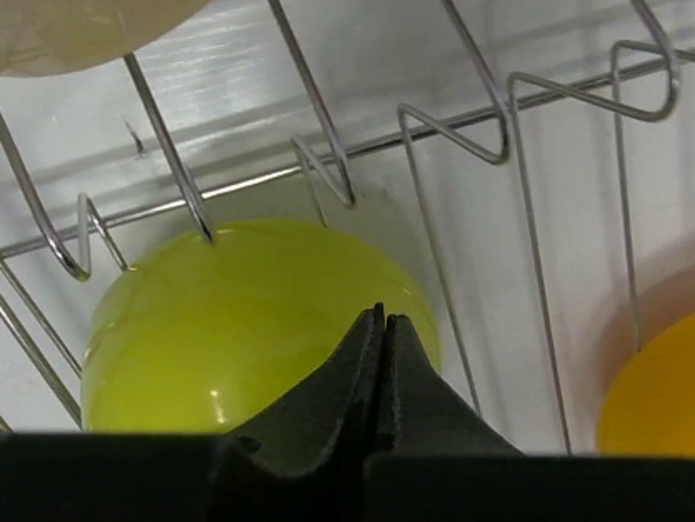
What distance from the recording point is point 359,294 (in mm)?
178

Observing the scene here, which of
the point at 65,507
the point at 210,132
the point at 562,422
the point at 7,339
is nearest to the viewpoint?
the point at 65,507

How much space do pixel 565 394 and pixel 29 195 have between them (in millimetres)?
212

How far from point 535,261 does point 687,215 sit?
58 mm

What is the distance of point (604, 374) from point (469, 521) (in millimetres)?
256

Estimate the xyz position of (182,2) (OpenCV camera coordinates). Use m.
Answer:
(-0.025, -0.039, 0.101)

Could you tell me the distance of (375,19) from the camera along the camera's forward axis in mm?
189

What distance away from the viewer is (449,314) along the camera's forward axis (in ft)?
0.801

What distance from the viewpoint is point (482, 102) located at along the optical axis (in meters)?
0.203

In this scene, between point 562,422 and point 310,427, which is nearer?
point 310,427

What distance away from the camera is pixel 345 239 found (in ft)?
0.634

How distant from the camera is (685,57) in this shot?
197 mm

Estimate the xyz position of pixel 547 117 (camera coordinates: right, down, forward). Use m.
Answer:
(0.065, -0.047, 0.206)

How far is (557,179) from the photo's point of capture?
0.217 m

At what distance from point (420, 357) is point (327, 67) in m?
0.113

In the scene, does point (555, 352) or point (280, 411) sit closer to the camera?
point (280, 411)

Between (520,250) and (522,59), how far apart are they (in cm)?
6.9

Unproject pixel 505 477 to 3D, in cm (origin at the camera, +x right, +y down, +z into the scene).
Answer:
(0.8, 1.1, 3.2)

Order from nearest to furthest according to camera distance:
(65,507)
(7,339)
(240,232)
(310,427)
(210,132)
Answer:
(65,507), (310,427), (240,232), (210,132), (7,339)

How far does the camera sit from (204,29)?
0.624 feet

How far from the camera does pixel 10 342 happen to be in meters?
0.243

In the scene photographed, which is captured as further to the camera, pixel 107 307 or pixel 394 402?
pixel 107 307

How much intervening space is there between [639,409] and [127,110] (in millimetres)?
192
